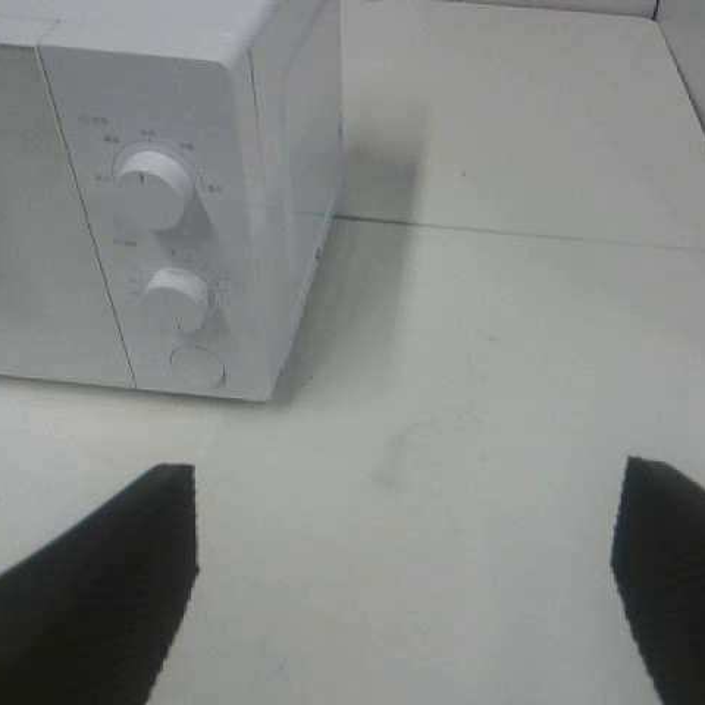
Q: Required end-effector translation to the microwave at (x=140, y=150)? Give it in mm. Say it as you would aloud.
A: left: one hundred twenty-nine millimetres; up: twenty-one millimetres; forward: two hundred eighty millimetres
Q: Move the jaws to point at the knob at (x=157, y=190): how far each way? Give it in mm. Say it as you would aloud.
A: left: one hundred nineteen millimetres; up: three millimetres
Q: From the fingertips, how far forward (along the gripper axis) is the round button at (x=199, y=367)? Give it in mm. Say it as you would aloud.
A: three hundred thirty-nine millimetres
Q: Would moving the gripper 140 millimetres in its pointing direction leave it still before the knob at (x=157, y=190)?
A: yep
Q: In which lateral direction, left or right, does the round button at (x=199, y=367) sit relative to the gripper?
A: left
